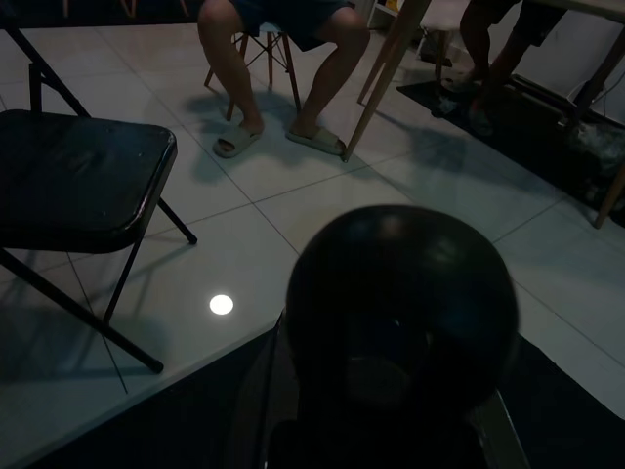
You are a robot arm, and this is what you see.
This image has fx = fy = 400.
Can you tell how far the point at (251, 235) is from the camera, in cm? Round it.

Relative to the camera, the point at (251, 235) sits at a depth of 117 cm.

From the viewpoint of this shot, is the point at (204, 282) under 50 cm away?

No.

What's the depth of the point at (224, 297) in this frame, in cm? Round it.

The range from the camera to the point at (224, 297) is 100 cm.

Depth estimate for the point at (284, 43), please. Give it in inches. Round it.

The distance between the lens and the point at (284, 43) is 60 in.

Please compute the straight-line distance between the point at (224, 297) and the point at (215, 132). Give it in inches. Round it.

A straight line from the point at (224, 297) to the point at (215, 132) would be 32 in long.

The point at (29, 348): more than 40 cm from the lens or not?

Yes.

